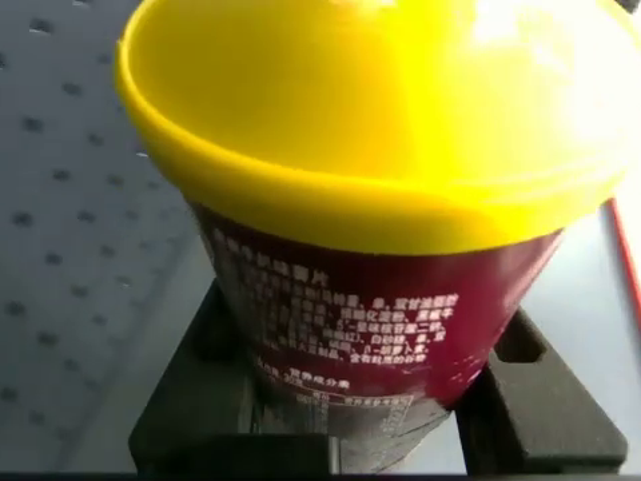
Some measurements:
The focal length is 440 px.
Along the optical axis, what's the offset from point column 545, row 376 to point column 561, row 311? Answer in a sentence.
Subtracting the depth of point column 545, row 376 from that of point column 561, row 311 gives 6.9 inches.
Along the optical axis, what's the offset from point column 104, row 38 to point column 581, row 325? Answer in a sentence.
Subtracting the depth of point column 104, row 38 from that of point column 581, row 325 gives 2.1 inches.
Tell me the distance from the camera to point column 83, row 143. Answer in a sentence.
The camera is separated from point column 83, row 143 by 7.4 inches.
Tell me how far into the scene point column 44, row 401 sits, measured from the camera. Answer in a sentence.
Relative to the camera, point column 44, row 401 sits at a depth of 7.2 inches.
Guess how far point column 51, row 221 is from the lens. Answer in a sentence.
The camera is separated from point column 51, row 221 by 6.9 inches.
